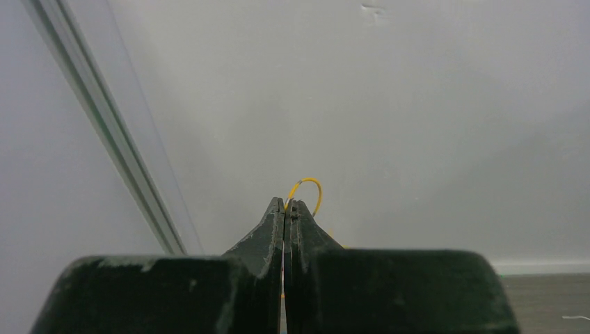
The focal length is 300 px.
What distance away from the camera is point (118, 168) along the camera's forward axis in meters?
0.452

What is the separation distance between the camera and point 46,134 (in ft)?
1.075

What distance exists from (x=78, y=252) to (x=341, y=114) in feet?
1.292

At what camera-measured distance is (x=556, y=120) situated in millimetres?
452

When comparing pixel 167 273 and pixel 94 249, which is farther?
pixel 94 249

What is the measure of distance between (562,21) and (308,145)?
356 millimetres

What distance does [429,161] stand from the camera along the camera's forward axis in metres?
0.504

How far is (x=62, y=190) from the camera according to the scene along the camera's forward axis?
0.349 meters

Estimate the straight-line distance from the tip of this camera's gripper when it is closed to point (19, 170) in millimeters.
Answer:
308

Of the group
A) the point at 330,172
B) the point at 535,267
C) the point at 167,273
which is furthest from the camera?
the point at 535,267

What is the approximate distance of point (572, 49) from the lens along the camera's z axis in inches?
15.12

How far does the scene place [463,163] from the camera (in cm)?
50.6

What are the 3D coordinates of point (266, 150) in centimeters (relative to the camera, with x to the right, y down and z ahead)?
(-4.7, -2.8, 49.1)

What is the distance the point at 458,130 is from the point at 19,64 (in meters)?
0.557

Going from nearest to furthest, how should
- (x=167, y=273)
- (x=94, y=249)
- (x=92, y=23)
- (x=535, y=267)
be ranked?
(x=167, y=273)
(x=92, y=23)
(x=94, y=249)
(x=535, y=267)

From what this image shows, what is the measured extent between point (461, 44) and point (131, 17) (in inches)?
16.22

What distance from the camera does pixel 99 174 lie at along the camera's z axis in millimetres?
412

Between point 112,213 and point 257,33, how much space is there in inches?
13.05

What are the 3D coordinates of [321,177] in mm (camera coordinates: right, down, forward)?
(47, 18, 529)

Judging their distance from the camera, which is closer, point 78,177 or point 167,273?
point 167,273

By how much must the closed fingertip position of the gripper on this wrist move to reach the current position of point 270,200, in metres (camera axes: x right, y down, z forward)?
(-0.043, 0.044, 0.418)

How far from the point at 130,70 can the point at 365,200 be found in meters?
0.435

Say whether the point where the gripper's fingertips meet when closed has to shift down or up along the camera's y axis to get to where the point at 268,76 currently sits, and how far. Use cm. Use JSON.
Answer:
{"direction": "up", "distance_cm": 14.2}

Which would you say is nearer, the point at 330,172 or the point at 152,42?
the point at 152,42

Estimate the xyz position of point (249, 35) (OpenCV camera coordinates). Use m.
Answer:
(-0.057, -0.165, 0.374)

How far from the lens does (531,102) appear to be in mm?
433

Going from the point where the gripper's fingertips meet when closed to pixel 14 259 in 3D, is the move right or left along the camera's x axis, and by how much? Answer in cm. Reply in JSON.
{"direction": "left", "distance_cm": 27.0}
